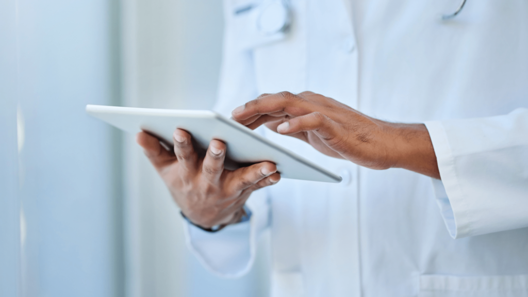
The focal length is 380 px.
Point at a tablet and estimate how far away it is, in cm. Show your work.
Position in the image: (211, 130)
Endpoints: (88, 105), (339, 177)
Size in pixels = sqrt((339 - 88)**2 + (177 - 105)**2) = 261 px
True size ~ 25.0 cm
Depth = focal length * true size / size in pixels = 380 * 25.0 / 261 = 36.4 cm
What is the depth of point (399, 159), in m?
0.425
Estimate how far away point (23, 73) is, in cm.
49.3
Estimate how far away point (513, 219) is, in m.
0.440
